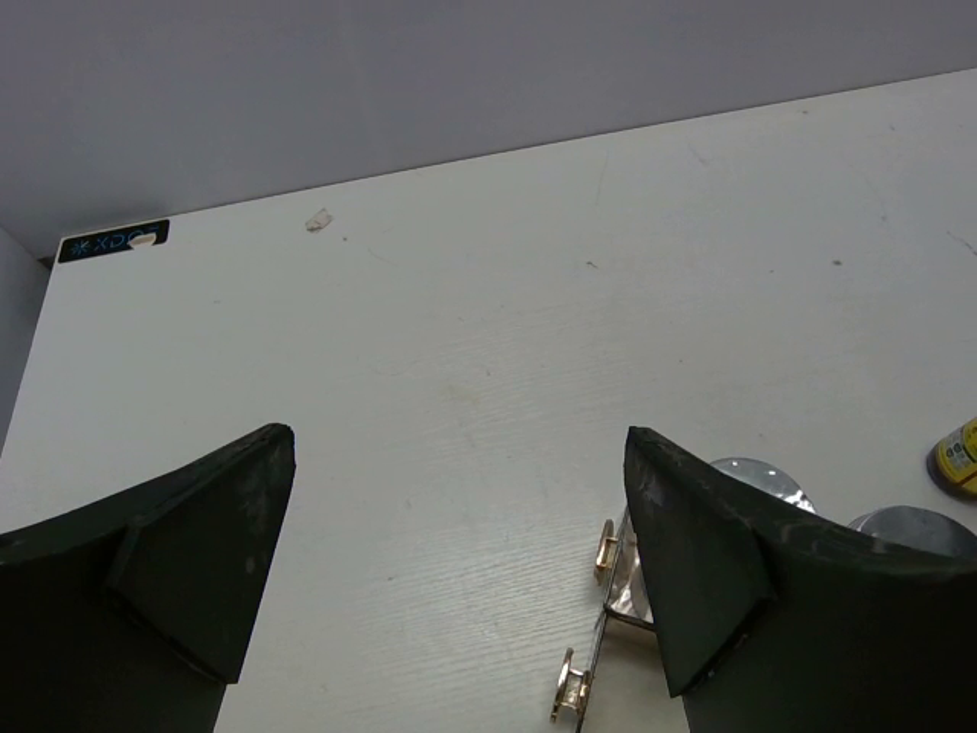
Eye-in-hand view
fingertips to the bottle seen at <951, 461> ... 38.9 cm
